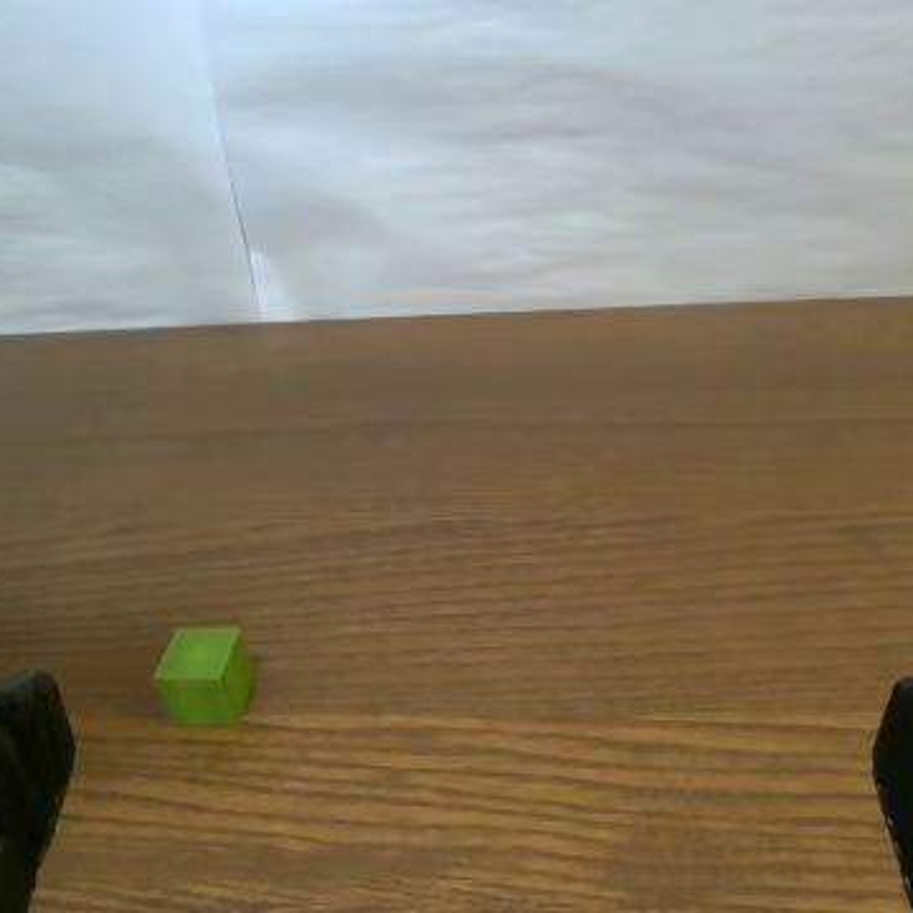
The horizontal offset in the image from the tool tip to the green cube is 110mm to the left.
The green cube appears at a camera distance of 308mm.
